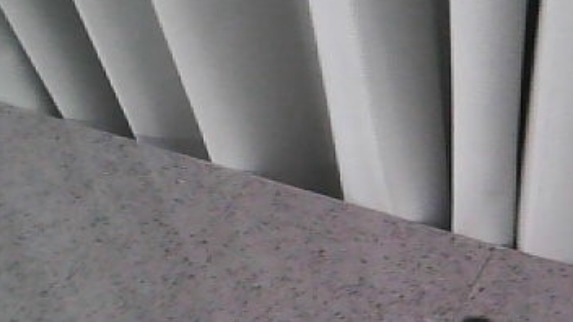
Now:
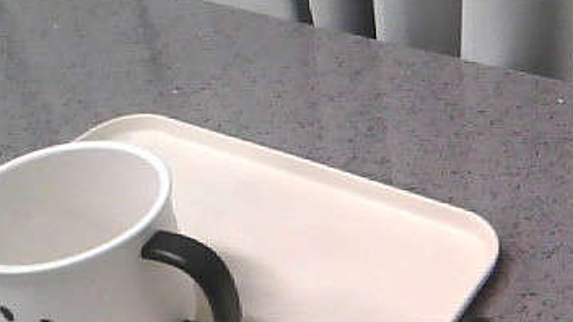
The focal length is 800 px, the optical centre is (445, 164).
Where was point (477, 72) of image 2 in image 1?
[219, 181]
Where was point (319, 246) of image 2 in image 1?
out of view
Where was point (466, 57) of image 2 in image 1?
[214, 161]
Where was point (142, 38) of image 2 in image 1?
out of view
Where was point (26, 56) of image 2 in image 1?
out of view
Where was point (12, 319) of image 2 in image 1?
out of view
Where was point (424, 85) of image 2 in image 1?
[153, 204]
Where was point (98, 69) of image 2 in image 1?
out of view
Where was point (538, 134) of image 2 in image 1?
[256, 272]
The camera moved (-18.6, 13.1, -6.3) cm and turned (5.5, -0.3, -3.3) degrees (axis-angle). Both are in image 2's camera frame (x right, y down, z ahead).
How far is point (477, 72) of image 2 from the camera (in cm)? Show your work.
Match in image 1: (219, 181)
Lens distortion: small
Corrected for the turn = (219, 181) rotated by (-5.5, 0.3, 3.3) degrees = (219, 245)
Parallax in x = 219 - 477 = -258 px
Pixels from centre = 219 - 445 = -226 px
Depth = (focal length * move right - pixels from centre * move ahead) / parallax = (800 * (-18.6) - (-226) * (-6.3)) / (-258) = (-14880 - 1423.8) / (-258) = -16303.8 / (-258) = 63.2 cm
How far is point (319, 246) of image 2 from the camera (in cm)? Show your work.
Match in image 1: out of view, so can't triangulate
Estimated depth ~ 46.3 cm
